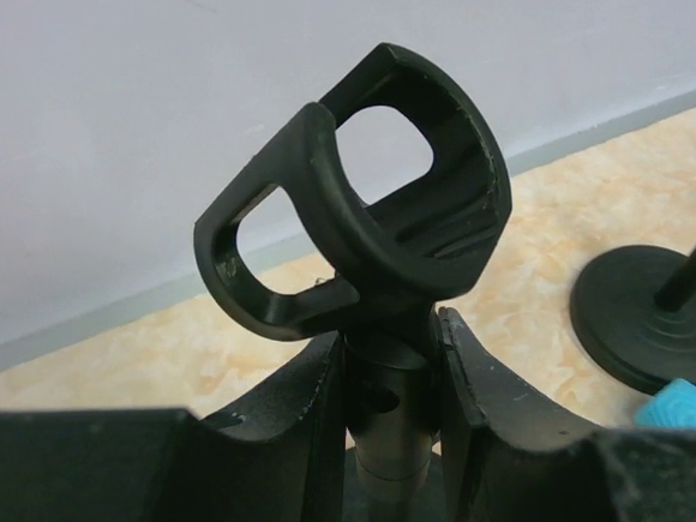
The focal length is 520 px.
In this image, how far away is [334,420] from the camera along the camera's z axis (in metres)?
0.100

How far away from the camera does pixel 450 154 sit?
9.9 centimetres

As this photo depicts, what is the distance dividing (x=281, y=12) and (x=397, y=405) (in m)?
0.242

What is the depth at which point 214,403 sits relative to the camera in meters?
0.320

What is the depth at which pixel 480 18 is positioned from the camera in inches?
13.34

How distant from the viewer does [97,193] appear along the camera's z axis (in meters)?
0.316

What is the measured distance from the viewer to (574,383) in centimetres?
30.9

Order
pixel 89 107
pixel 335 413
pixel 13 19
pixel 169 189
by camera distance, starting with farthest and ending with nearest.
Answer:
pixel 169 189
pixel 89 107
pixel 13 19
pixel 335 413

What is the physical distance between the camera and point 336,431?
0.337 ft

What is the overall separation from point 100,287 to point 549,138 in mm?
382

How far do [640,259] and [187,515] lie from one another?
0.371m

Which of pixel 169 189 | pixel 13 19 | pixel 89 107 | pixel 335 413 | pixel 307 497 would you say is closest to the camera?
pixel 307 497

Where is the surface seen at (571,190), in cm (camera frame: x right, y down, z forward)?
(18.4, -5.8, 41.0)

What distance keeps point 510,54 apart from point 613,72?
0.435 ft

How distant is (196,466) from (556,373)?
31.2 cm

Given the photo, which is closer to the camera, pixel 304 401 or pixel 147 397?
pixel 304 401

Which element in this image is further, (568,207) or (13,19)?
(568,207)

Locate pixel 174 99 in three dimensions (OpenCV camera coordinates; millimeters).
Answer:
(-95, -89, 293)

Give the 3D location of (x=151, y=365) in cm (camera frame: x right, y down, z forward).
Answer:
(-12.2, 6.6, 33.9)

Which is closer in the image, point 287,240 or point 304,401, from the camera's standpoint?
point 304,401

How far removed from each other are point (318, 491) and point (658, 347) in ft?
0.966

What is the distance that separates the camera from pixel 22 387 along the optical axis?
0.336 metres

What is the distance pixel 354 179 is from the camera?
39.6 cm
